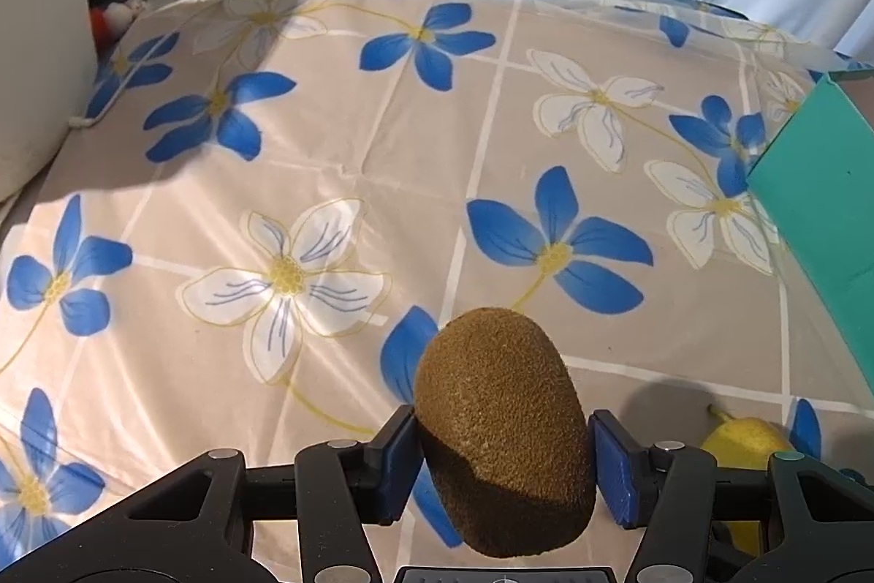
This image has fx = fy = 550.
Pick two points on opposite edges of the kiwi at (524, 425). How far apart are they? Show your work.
Actual size ~ 4.0 cm
Endpoints: (426, 460), (581, 406)
Size in pixels = sqrt((581 - 426)**2 + (460 - 406)**2) = 164 px
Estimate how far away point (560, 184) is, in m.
0.328
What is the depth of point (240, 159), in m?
0.298
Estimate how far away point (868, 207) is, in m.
0.267
